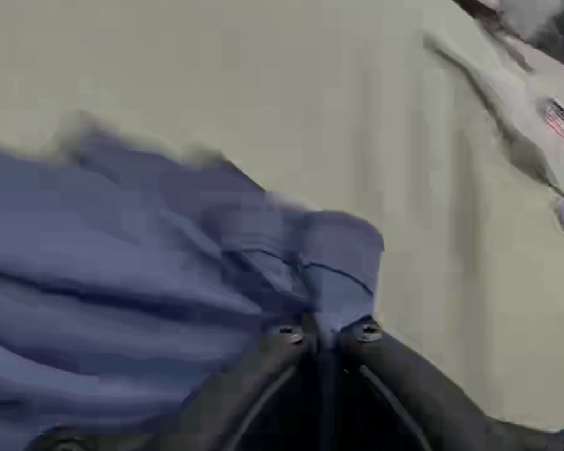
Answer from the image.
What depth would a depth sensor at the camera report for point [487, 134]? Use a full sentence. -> Looking through the camera, point [487, 134] is about 0.335 m away.
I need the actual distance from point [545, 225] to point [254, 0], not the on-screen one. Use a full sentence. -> A string stretched from point [545, 225] to point [254, 0] would measure 0.364 m.
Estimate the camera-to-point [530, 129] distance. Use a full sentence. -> Point [530, 129] appears at a camera distance of 0.327 m.
